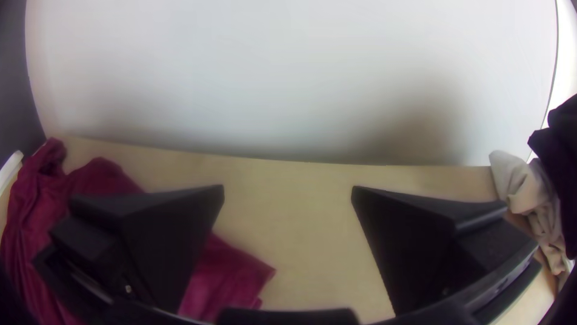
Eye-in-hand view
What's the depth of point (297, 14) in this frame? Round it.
10 in
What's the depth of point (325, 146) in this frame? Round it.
15 in
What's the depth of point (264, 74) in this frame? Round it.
12 in
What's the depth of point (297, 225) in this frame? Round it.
7 in
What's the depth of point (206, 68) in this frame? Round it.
12 in
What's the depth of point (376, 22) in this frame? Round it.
9 in
